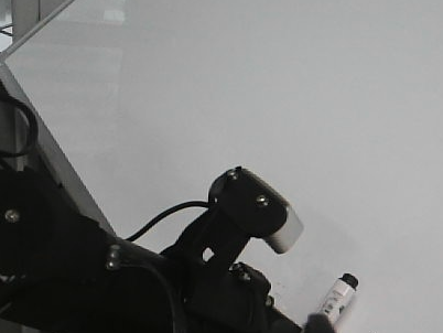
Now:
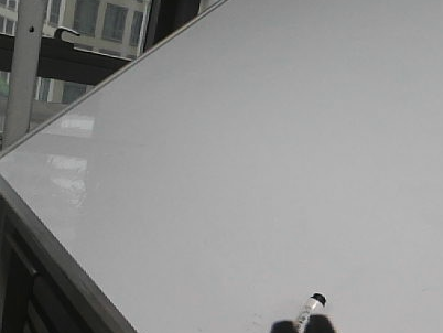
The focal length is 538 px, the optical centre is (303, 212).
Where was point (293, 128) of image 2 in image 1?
[336, 31]
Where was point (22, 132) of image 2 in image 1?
[33, 20]
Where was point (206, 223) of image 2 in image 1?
[227, 155]
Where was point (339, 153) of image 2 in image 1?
[391, 71]
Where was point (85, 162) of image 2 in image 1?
[98, 63]
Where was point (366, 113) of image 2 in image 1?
[430, 13]
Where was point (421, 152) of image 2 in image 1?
out of view
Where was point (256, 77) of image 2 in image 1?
out of view
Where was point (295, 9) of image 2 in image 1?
out of view
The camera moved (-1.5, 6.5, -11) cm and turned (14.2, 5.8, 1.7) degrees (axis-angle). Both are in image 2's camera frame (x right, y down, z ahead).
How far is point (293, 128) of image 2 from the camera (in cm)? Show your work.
Match in image 1: (336, 31)
Lens distortion: small
Corrected for the turn = (336, 31) rotated by (-14.2, -5.8, -1.7) degrees = (278, 171)
Parallax in y = 171 − 128 = 43 px
Pixels from centre = 171 − 212 = -41 px
Depth = (focal length × move down − pixels from centre × move ahead) / parallax = (538 × 6.5 − (-41) × (-11)) / 43 = (3497 − 451) / 43 = 3046 / 43 = 70.8 cm
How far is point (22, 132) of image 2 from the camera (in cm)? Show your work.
Match in image 1: (33, 20)
Lens distortion: small
Corrected for the turn = (33, 20) rotated by (-14.2, -5.8, -1.7) degrees = (-26, 163)
Parallax in x = -26 − 22 = -48 px
Pixels from centre = -26 − 303 = -329 px
Depth = (focal length × move right − pixels from centre × move ahead) / parallax = (538 × (-1.5) − (-329) × (-11)) / (-48) = (-807 − 3619) / (-48) = -4426 / (-48) = 92.2 cm
